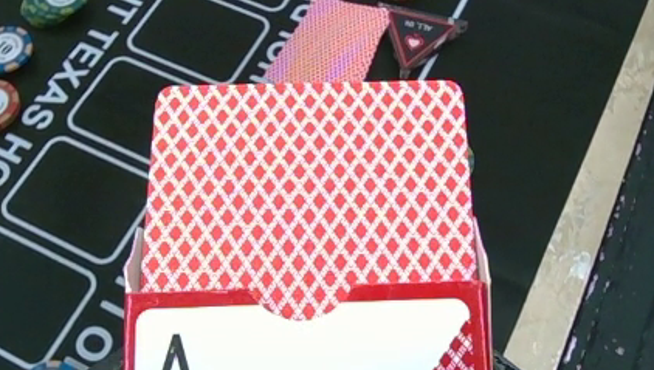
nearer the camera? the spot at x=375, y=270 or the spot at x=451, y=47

the spot at x=375, y=270

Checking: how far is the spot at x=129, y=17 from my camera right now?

approximately 53.7 centimeters

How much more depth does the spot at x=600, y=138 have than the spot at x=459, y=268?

approximately 35.8 centimeters

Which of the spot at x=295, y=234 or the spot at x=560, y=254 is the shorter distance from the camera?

the spot at x=295, y=234

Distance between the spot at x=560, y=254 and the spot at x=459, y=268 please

approximately 34.5 centimeters

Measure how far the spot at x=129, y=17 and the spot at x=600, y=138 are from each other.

approximately 36.9 centimeters

